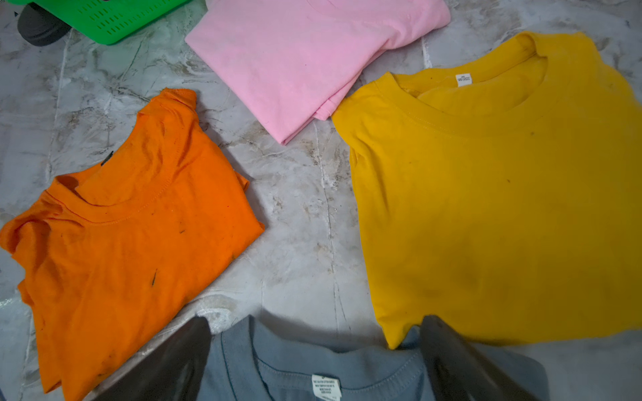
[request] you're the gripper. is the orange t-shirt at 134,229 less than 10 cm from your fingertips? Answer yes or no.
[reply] no
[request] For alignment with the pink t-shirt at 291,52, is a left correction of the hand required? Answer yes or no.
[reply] yes
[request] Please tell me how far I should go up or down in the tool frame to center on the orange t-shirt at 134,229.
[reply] 4.9 cm down
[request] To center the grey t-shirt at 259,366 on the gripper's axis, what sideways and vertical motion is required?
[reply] 4.7 cm left, 10.7 cm down
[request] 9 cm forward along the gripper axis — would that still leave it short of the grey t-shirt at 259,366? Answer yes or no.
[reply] no
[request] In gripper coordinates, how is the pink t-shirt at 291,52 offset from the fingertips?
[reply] 3.3 cm left, 11.5 cm up, 25.7 cm forward
